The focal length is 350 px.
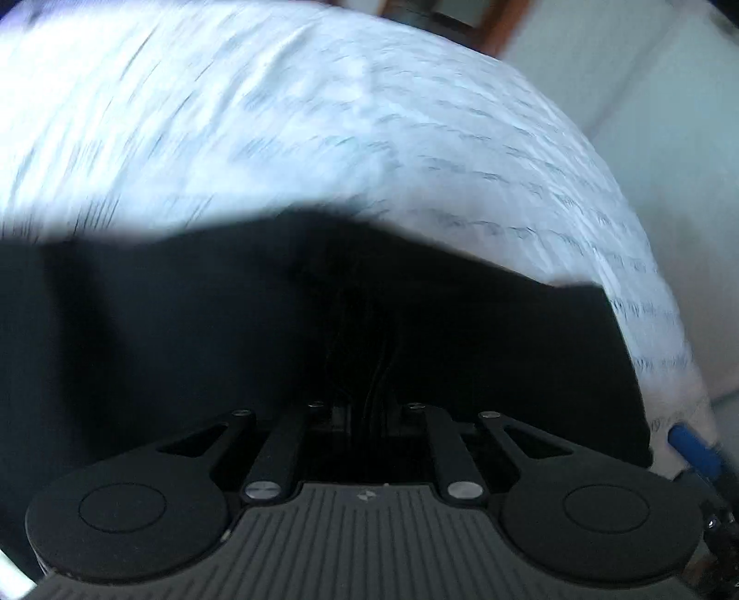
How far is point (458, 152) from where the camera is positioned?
0.31m

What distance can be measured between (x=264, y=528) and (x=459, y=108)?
0.45 m

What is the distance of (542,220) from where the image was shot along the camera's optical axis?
309 millimetres

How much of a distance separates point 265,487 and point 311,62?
0.42 m

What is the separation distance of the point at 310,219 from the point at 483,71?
537 millimetres

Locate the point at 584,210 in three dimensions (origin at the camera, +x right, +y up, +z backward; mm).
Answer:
(280, 130, -358)

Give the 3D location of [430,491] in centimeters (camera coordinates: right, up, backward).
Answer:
(1.3, -3.6, -6.2)

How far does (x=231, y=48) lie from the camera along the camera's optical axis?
302mm

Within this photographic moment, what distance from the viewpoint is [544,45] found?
87.7 centimetres

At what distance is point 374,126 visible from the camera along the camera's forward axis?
0.29 metres

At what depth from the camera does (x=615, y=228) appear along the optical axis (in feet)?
1.23

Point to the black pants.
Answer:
[231, 323]

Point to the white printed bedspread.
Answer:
[324,116]

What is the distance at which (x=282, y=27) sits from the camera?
365 mm

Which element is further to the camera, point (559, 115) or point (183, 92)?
point (559, 115)

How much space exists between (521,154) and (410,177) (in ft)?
0.65

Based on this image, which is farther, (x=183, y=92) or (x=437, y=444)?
(x=183, y=92)

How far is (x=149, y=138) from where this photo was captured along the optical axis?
21.0 centimetres

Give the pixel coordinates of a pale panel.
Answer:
(670, 116)
